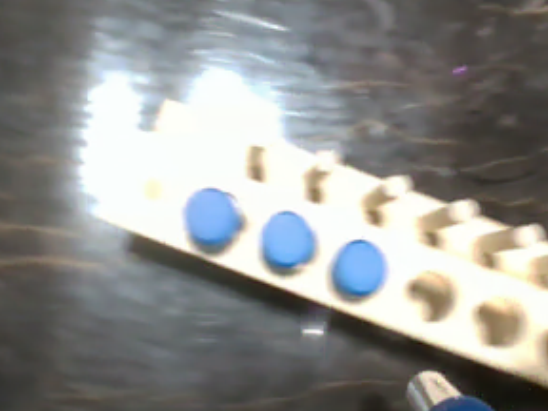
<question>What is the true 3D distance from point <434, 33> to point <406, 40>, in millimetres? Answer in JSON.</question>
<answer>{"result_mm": 15}</answer>
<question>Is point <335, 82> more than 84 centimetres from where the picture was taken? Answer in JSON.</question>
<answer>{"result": false}</answer>
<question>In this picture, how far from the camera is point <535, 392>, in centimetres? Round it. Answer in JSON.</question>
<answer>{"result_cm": 41}</answer>
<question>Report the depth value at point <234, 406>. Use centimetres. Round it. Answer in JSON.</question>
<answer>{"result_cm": 41}</answer>
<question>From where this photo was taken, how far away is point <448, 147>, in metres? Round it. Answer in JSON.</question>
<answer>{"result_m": 0.42}</answer>
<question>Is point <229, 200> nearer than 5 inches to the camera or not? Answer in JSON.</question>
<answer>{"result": false}</answer>
